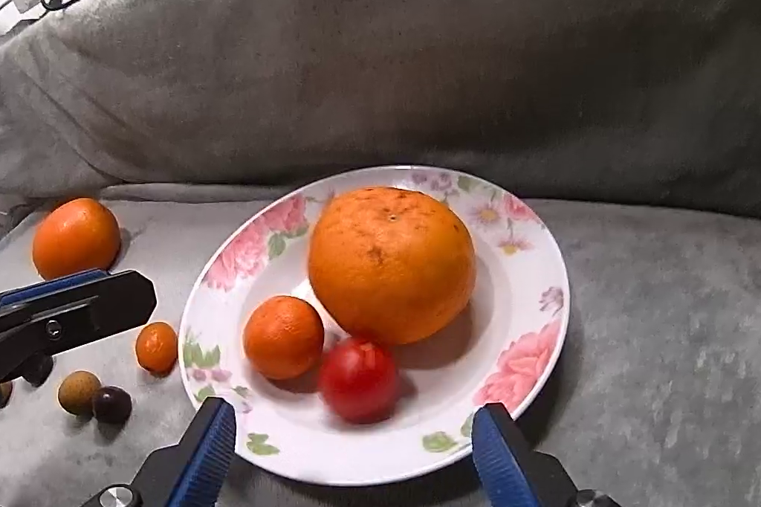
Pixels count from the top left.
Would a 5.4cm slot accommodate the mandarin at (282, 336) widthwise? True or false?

true

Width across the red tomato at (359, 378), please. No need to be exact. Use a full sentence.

The physical width of the red tomato at (359, 378) comes out to 3cm.

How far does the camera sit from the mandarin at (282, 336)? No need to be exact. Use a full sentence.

The mandarin at (282, 336) lies at roughly 19cm from the camera.

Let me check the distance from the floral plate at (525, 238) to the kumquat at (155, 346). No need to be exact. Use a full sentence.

The actual distance between the floral plate at (525, 238) and the kumquat at (155, 346) is close to 20cm.

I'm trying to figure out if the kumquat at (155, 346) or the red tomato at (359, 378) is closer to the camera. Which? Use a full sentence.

Depth-wise, of the kumquat at (155, 346) and the red tomato at (359, 378), the nearer is the red tomato.

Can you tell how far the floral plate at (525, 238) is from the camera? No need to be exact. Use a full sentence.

The range from the camera to the floral plate at (525, 238) is 20cm.

